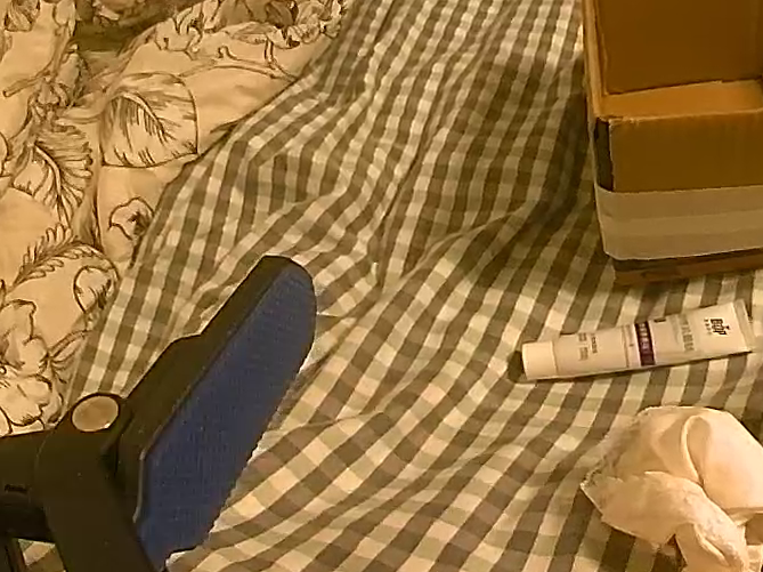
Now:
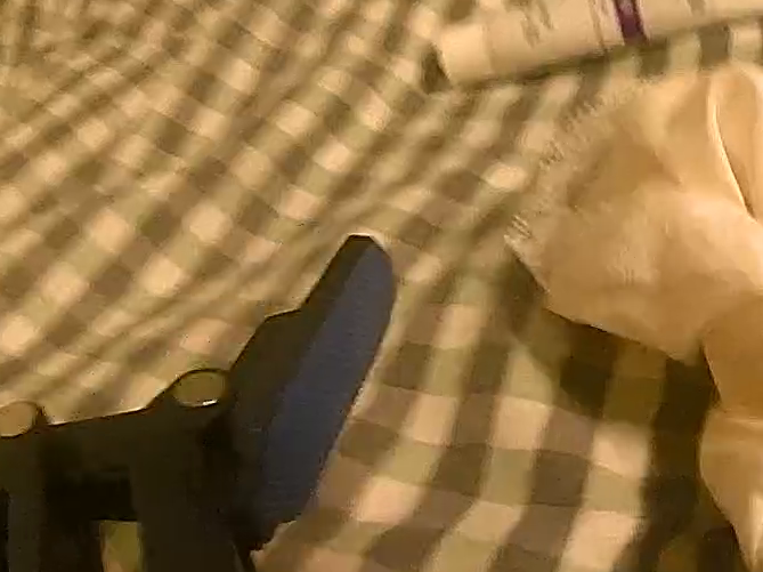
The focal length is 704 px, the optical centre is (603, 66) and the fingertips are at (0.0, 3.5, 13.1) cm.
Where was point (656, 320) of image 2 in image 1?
[649, 530]
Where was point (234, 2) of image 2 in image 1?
[368, 295]
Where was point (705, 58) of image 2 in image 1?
[691, 382]
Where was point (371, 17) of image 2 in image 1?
[475, 328]
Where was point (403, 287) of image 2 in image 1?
[513, 502]
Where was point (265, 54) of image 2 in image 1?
[404, 343]
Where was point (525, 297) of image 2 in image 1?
[587, 513]
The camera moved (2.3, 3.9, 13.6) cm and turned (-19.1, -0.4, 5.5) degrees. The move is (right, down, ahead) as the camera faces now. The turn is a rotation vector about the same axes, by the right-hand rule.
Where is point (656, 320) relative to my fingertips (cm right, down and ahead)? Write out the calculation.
Same point in image 1: (649, 530)
Lens distortion: too large to triangulate
Estimated depth ~ 10.3 cm
Right of the camera ~ 0.8 cm
Down from the camera ~ 3.9 cm
Offset = (right, down, depth) - fingertips = (0.8, 3.9, 10.3) - (0.0, 3.5, 13.1) = (0.8, 0.4, -2.8) cm
Between the fingers? maybe
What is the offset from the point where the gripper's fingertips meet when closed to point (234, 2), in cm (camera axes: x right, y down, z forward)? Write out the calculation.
Same point in image 1: (368, 295)
Lens distortion: too large to triangulate
Estimated depth ~ 22.3 cm
Right of the camera ~ -13.0 cm
Down from the camera ~ -2.2 cm
Offset = (right, down, depth) - fingertips = (-13.0, -2.2, 22.3) - (0.0, 3.5, 13.1) = (-13.0, -5.7, 9.2) cm
Between the fingers? no
